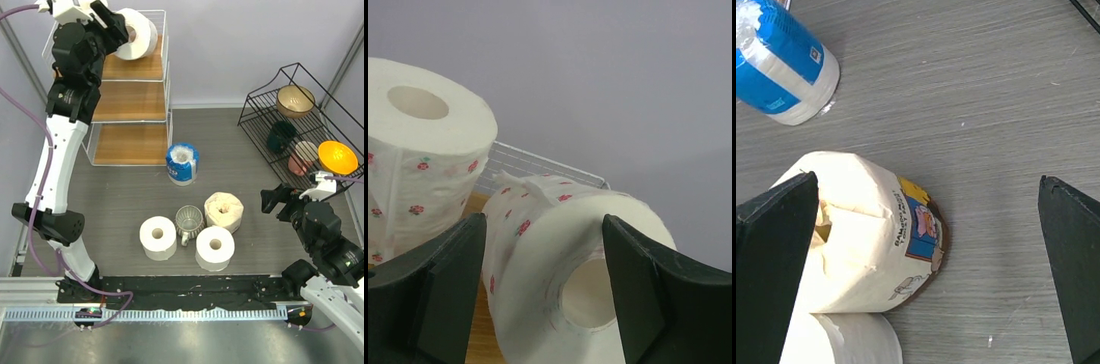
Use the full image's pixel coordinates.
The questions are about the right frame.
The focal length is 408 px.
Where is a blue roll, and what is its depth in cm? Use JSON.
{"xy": [765, 60], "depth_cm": 38.9}
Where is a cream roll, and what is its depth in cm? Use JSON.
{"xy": [869, 235], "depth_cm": 26.6}
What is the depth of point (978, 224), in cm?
36.1
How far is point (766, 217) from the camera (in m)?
0.10
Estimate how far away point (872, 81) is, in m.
0.46
